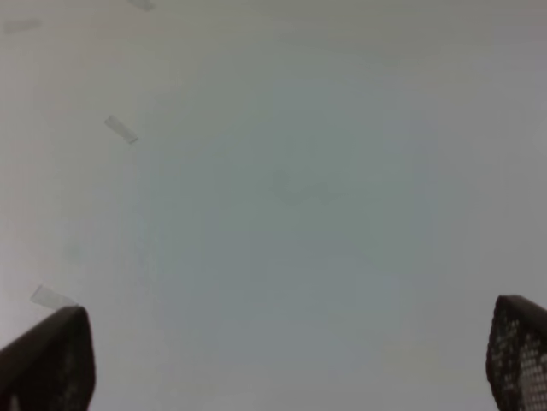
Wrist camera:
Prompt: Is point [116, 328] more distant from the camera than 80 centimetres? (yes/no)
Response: no

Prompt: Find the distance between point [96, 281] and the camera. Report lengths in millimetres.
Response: I'd estimate 349 millimetres.

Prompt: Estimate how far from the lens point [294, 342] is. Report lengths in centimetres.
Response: It's 34.4 centimetres away.

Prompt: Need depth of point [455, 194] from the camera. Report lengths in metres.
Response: Looks like 0.411 metres.

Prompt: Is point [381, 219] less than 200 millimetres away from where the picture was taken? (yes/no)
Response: no

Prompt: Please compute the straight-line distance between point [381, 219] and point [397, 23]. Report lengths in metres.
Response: They're about 0.211 metres apart.

